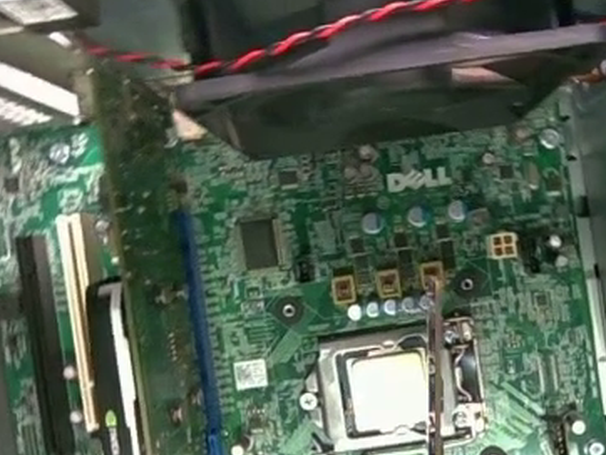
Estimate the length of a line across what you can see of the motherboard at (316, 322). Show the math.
Physical span ≈ 24.2 cm
Opposite edges: (6, 361), (584, 289)
Apparent span = √((584 - 6)² + (361 - 289)²) = 582 px
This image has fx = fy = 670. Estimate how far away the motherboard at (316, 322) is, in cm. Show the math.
Distance = focal length × physical span / apparent span = 670 × 24.2 / 582 = 27.9 cm
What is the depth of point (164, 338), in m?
0.228
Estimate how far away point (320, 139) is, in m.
0.219
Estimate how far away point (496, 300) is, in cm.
27.9
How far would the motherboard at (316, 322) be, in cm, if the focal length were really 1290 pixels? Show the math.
Distance = focal length × physical span / apparent span = 1290 × 24.2 / 582 = 53.6 cm
